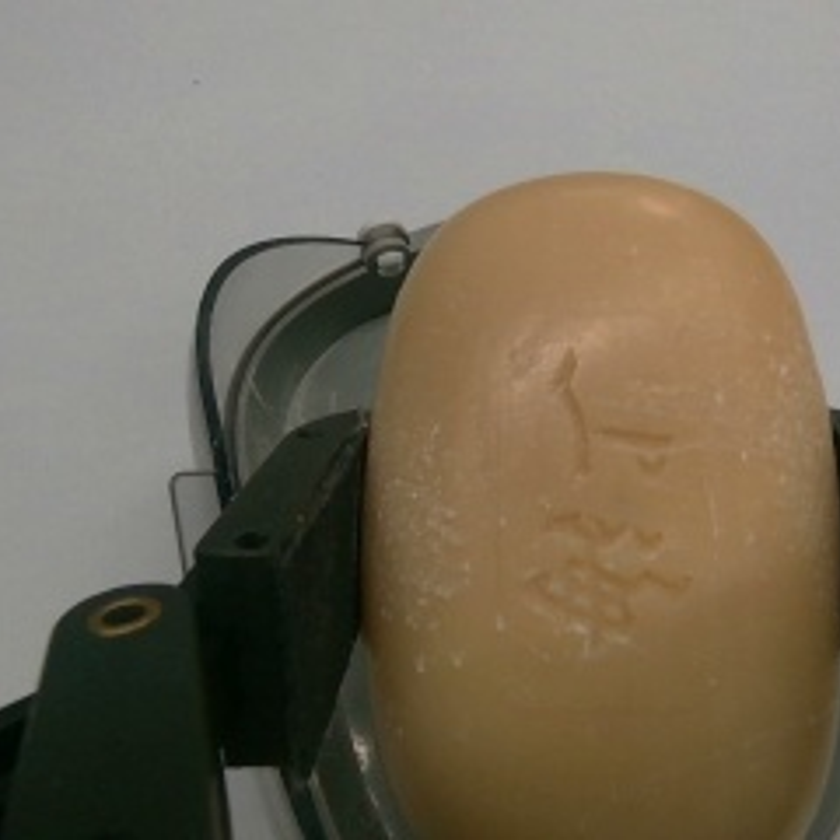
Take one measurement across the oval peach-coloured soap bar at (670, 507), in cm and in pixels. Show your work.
Physical size ≈ 5.2 cm
Endpoints: (369, 507), (838, 507)
Apparent size = 838 - 369 = 469 px
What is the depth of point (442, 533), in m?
0.08
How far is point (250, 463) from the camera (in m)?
0.14
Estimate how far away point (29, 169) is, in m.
0.22
